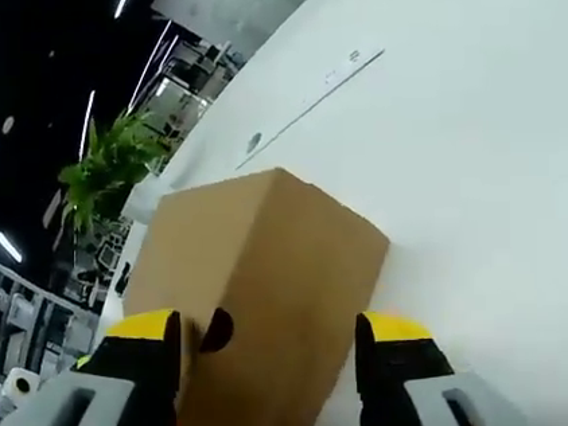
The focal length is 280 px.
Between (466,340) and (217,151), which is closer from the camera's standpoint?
(466,340)

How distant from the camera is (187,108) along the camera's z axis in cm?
538.9

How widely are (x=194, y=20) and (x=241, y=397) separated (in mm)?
5672

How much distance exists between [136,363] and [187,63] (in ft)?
19.534

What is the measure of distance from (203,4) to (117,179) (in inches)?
200.13

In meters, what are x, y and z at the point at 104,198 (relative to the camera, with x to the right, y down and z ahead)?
(-0.458, -0.030, 0.622)

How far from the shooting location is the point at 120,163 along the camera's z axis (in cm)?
63.6

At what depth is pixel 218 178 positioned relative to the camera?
517 millimetres

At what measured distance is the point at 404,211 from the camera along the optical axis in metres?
0.171

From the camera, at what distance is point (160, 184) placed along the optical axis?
0.754 meters

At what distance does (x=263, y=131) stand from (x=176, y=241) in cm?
28.4

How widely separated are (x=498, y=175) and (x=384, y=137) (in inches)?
4.17

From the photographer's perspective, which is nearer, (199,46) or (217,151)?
(217,151)

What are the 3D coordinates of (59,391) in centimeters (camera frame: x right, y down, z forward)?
(-5.5, 4.9, 4.4)

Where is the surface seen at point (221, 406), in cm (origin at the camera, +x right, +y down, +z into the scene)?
(-2.5, 8.8, 10.3)

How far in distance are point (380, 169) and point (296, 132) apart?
0.541 ft

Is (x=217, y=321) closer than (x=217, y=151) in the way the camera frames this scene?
Yes

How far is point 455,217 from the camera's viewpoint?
139 mm

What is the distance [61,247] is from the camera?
424.0cm

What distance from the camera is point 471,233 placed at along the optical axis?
0.127 meters

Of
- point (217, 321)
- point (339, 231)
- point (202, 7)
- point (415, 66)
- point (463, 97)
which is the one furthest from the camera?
point (202, 7)

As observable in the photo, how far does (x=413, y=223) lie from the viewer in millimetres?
162

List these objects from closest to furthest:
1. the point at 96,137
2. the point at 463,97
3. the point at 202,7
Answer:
the point at 463,97 → the point at 96,137 → the point at 202,7
